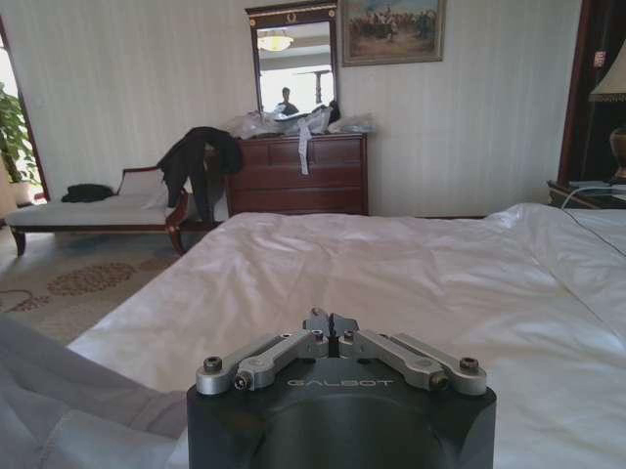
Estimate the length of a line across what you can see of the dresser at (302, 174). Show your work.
Real size ≈ 110.9 cm
Opposite edges: (229, 175), (366, 174)
Size in pixels = √((366 − 229)² + (175 − 174)²) = 137 px
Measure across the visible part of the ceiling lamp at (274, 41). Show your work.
Real size ≈ 29.0 cm
Opposite edges: (257, 41), (291, 41)
Size in pixels = 291 − 257 = 34 px
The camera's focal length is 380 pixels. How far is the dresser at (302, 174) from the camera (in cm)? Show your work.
Distance = focal length × real size ÷ size in pixels = 380 × 110.9 ÷ 137 = 307.6 cm
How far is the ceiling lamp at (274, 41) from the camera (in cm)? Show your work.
Distance = focal length × real size ÷ size in pixels = 380 × 29.0 ÷ 34 = 324.1 cm
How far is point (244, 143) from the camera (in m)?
3.044
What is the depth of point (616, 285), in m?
0.761
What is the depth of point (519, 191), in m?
3.284
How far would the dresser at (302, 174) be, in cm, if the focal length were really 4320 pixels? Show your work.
Distance = focal length × real size ÷ size in pixels = 4320 × 110.9 ÷ 137 = 3497.0 cm
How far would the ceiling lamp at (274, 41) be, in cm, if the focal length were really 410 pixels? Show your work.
Distance = focal length × real size ÷ size in pixels = 410 × 29.0 ÷ 34 = 349.7 cm
